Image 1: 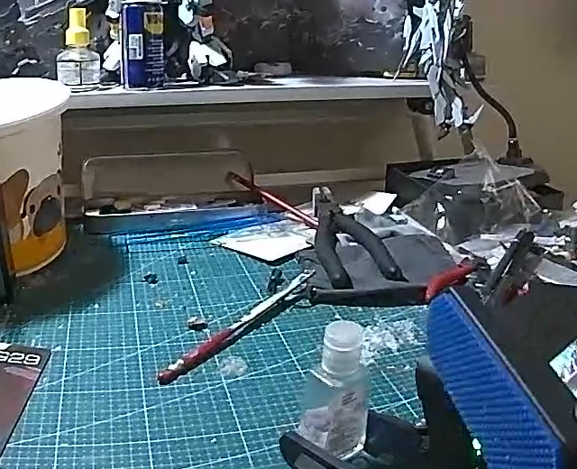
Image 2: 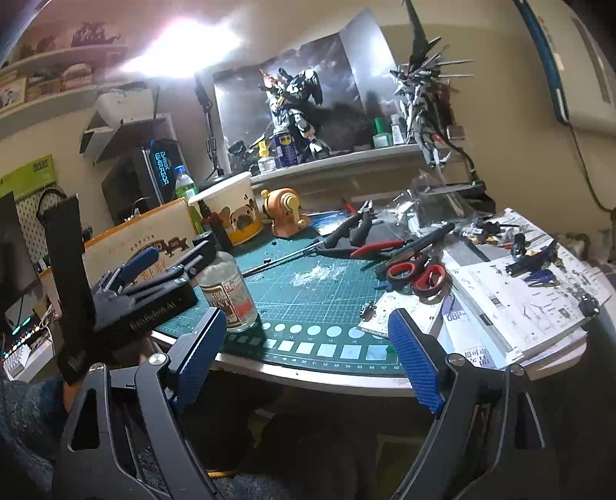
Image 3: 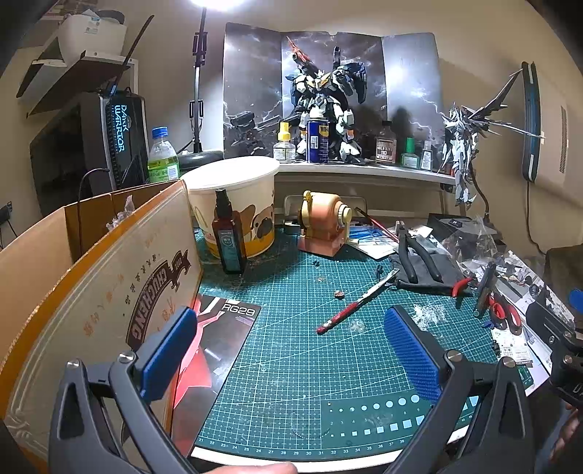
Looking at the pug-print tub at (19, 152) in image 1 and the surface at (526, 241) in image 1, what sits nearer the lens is the pug-print tub at (19, 152) in image 1.
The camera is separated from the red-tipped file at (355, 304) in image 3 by 27.0 centimetres.
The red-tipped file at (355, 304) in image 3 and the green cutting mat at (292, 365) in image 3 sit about 11.4 centimetres from each other.
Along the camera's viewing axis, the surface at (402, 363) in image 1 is 35.7 centimetres out.
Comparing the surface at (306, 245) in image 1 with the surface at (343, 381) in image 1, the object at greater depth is the surface at (306, 245) in image 1.
